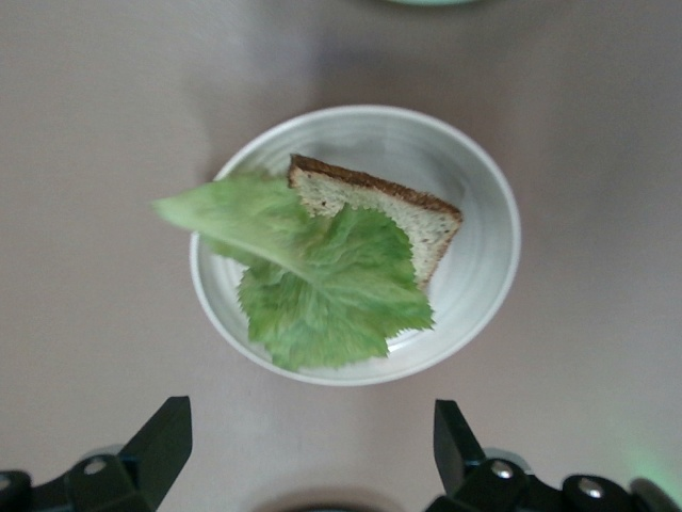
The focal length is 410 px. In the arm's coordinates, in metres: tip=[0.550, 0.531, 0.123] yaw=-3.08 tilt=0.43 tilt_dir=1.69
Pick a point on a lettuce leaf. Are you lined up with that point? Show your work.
Lettuce leaf: pixel (327, 288)
Spot straight below the gripper: (318, 296)
Error right in the picture: about 0.005 m
Error up in the picture: about 0.007 m
Picture right, in the arm's axes = (cos(yaw), sin(yaw)) = (cos(-3.08), sin(-3.08)) = (-0.998, -0.062)
Picture up, in the arm's axes = (-sin(yaw), cos(yaw)) = (0.062, -0.998)
Move = error right * picture right + error up * picture up = 0.005 * (-0.998, -0.062) + 0.007 * (0.062, -0.998) = (-0.005, -0.007) m
New position = tip + move = (0.550, 0.531) + (-0.005, -0.007) = (0.545, 0.524) m
Length of the move = sqrt((-0.005)^2 + (-0.007)^2) = 0.009 m
Lined up (within 0.02 m)? 0.009 < 0.02, so yes
